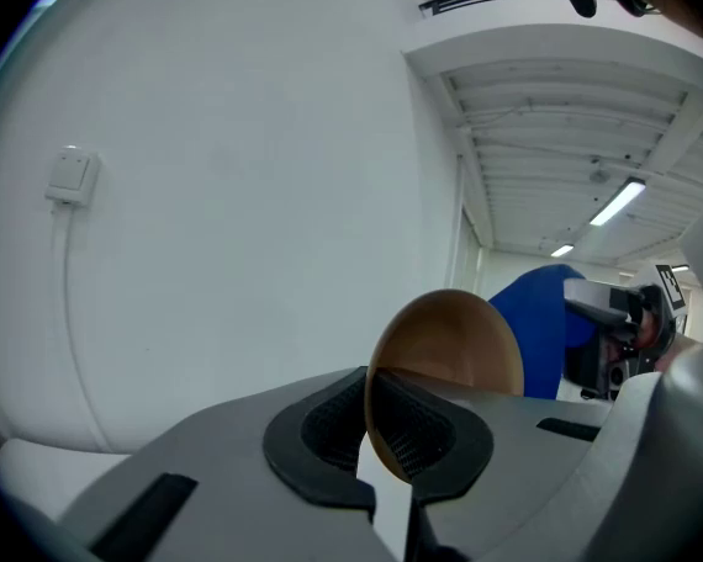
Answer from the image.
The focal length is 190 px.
- the spot at x=267, y=159 to the spot at x=290, y=111 straight line (mm): 153
- spatial distance the spot at x=257, y=289 to the spot at x=400, y=282 (mm): 666
- distance camera to the spot at x=290, y=111 (mm): 360
- depth of the spot at x=405, y=303 (mm): 971
- sensor-to-spot at x=509, y=237 distance (mm): 3547
